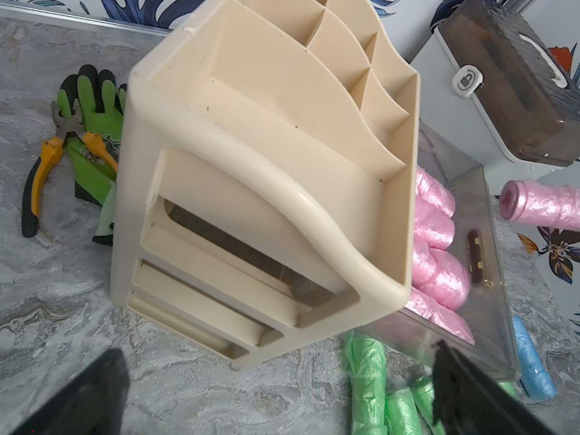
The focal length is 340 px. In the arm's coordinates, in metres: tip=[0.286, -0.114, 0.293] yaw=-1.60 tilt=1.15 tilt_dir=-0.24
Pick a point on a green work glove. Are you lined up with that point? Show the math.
Green work glove: pixel (93, 177)
Spot straight below the gripper: (152, 418)
Offset right in the picture ≈ -0.110 m
Offset up in the picture ≈ 0.204 m
Picture right, in the arm's axes = (cos(yaw), sin(yaw)) = (cos(-1.60), sin(-1.60)) = (-0.029, -1.000)
Picture up, in the arm's axes = (-sin(yaw), cos(yaw)) = (1.000, -0.029)
Move = offset right × picture right + offset up × picture up = -0.110 × (-0.029, -1.000) + 0.204 × (1.000, -0.029) = (0.207, 0.104) m
Goal = tip + move = (0.286, -0.114) + (0.207, 0.104) = (0.493, -0.010) m
Distance to move = √(0.207² + 0.104²) = 0.232 m
Lined up (within 0.02 m)? 0.232 ≥ 0.02, so no
